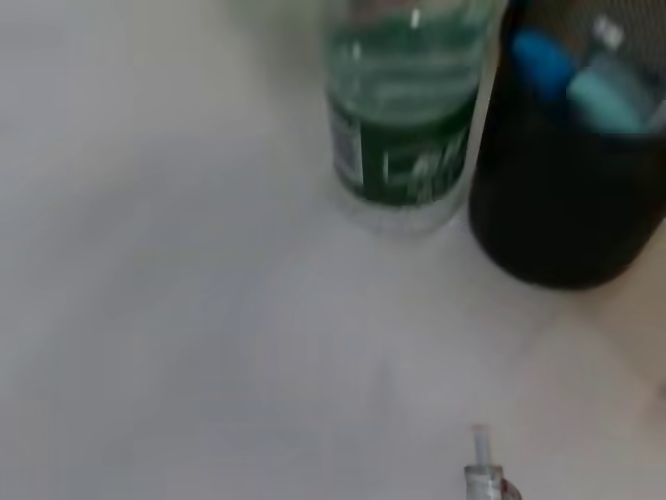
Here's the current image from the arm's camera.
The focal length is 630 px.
### What's the distance to the bottle from the camera position? Give it in mm. No need to be exact. (Use 'skip' if it's out of view.)
230

### From this vantage point, how far off is point (522,285)? Give it in mm. No need to be exact.
277

